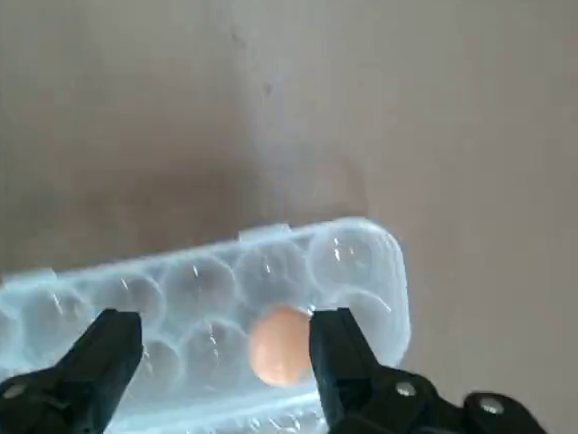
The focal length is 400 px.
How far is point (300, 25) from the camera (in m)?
0.245
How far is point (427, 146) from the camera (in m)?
0.266
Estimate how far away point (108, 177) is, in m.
0.259
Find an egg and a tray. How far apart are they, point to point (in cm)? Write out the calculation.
Egg: at (280, 347), depth ≈ 24.2 cm
Tray: at (189, 281), depth ≈ 26.1 cm
Offset in the image plane ≈ 6.9 cm
Depth offset = 26.1 - 24.2 = 1.9 cm
Distance = √(offset in the image plane² + depth offset²) = √(6.9² + 1.9²) = 7.2 cm
